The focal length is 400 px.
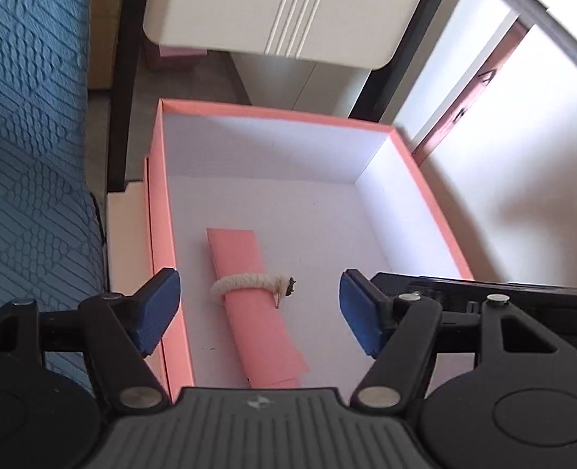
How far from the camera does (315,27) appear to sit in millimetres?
436

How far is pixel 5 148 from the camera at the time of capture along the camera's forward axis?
0.357m

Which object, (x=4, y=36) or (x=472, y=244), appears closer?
(x=4, y=36)

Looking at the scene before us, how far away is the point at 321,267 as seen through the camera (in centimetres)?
52.7

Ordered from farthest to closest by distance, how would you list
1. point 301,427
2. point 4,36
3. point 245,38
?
point 245,38, point 4,36, point 301,427

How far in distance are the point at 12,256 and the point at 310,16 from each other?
17.33 inches

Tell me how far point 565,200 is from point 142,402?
0.552 meters

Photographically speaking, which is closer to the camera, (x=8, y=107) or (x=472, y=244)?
(x=8, y=107)

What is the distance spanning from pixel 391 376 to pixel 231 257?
1.210ft

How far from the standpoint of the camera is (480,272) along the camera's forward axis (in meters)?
0.579

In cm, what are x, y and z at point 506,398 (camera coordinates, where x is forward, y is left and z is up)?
(5.8, -3.8, -3.0)

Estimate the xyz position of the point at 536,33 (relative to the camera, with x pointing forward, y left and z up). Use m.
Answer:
(0.413, -0.342, 0.256)

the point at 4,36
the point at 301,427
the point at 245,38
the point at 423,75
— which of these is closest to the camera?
the point at 301,427

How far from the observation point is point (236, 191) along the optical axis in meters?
0.532

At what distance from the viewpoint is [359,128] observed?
544 millimetres

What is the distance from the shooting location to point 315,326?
1.559ft

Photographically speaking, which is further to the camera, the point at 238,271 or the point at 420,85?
the point at 420,85

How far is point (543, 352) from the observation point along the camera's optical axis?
75 mm

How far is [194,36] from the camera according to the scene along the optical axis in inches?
15.32

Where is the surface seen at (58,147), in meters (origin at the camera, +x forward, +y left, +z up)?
(0.380, 0.253, 0.089)

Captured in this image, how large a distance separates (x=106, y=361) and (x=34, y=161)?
0.411m

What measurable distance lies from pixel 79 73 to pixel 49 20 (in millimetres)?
67

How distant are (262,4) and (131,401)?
429 millimetres
